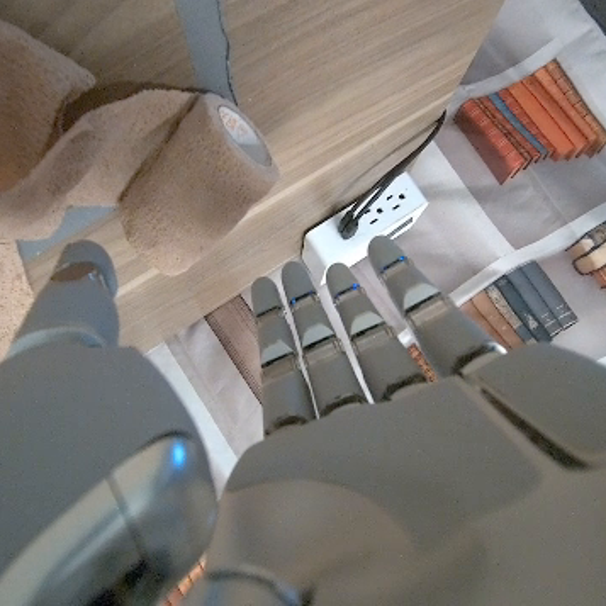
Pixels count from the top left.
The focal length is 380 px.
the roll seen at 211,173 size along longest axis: 80 millimeters
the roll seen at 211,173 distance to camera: 169 millimeters
